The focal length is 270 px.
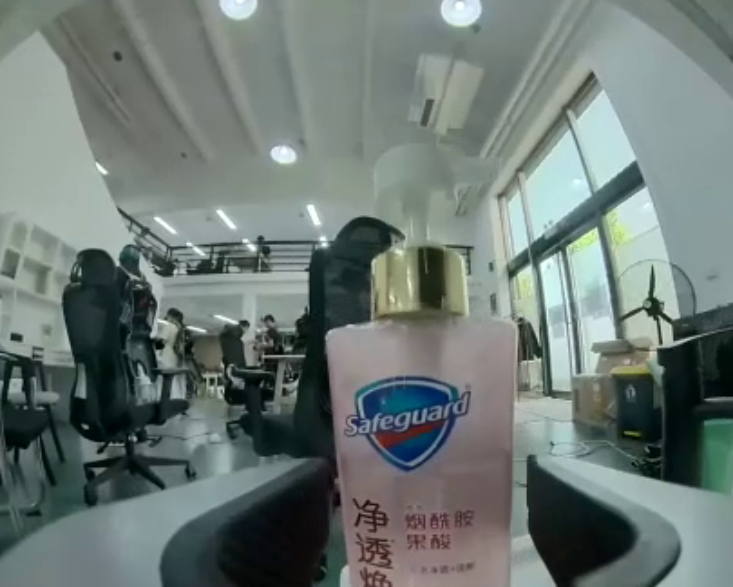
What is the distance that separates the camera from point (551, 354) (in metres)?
4.047

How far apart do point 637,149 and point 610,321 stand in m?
2.183

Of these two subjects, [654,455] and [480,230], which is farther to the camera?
[480,230]

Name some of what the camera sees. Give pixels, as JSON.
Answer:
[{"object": "bottle", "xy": [418, 538]}]

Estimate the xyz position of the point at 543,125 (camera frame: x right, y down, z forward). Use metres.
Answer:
(2.881, -3.067, 3.813)

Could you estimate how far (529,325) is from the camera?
4.415 metres

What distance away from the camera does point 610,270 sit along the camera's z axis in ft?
8.729

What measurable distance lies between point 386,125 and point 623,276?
17.721ft

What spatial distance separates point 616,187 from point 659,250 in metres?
1.027

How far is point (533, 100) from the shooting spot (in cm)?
362.1

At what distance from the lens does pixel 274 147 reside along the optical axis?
5481 mm

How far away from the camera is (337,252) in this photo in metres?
0.882

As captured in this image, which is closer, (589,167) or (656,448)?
(656,448)

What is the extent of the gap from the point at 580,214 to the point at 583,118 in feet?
5.243

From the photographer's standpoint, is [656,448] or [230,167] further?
[230,167]

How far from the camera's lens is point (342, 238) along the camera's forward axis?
95.0 cm

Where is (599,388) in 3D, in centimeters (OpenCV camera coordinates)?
(216.7, 87.4, 187.5)

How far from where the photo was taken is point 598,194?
2.806 meters
